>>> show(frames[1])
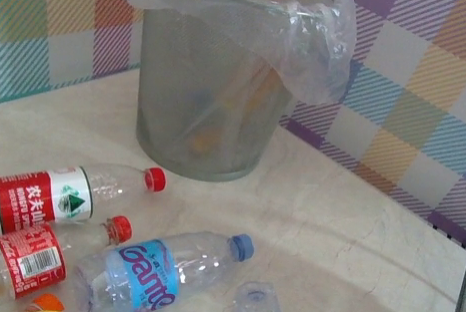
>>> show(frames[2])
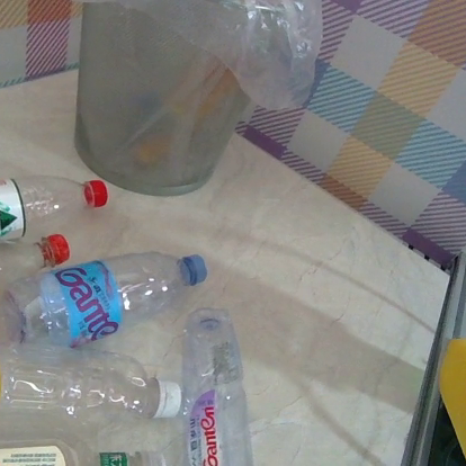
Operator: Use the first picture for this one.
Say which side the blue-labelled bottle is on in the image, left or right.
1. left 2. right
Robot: 1
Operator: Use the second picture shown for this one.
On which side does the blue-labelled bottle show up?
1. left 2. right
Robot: 1
